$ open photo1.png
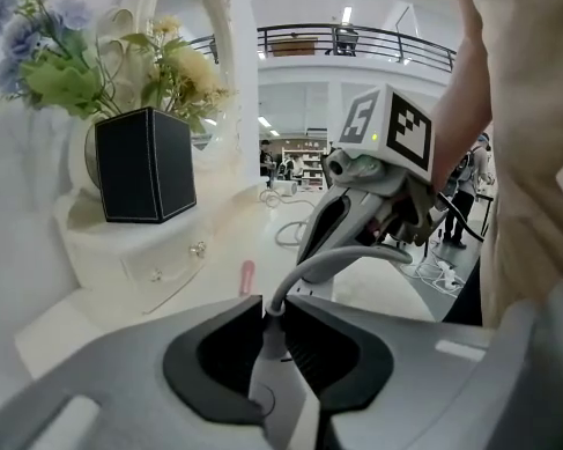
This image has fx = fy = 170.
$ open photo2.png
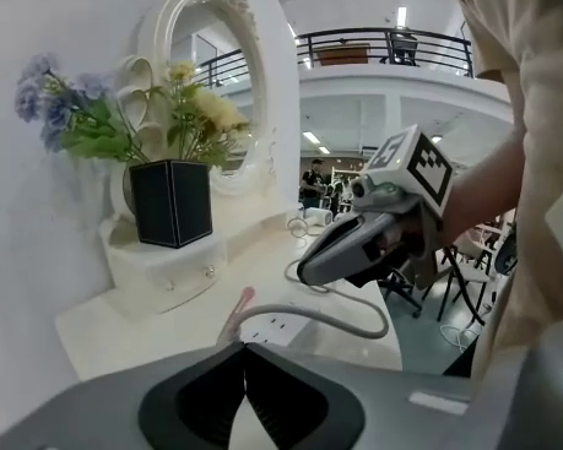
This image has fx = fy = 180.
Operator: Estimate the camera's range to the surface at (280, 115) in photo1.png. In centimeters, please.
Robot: 359.1
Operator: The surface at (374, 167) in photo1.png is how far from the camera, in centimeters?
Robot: 13.9
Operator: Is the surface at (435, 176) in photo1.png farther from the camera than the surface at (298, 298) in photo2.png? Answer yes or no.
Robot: no
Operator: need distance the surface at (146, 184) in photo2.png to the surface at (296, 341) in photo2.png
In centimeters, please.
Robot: 28.5
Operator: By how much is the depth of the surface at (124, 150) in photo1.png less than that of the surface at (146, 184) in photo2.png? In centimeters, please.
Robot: 8.3
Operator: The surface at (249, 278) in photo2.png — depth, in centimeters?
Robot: 35.2
